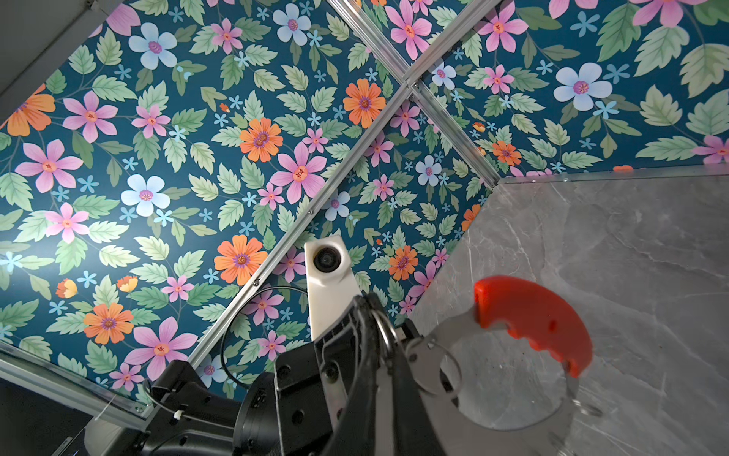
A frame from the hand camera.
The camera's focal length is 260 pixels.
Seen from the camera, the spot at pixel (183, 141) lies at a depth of 59.5 cm.
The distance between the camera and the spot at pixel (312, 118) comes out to 67.5 cm.
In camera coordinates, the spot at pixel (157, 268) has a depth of 59.9 cm.
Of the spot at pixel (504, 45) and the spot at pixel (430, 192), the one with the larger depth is the spot at pixel (430, 192).
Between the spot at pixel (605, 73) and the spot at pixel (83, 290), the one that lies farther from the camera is the spot at pixel (83, 290).
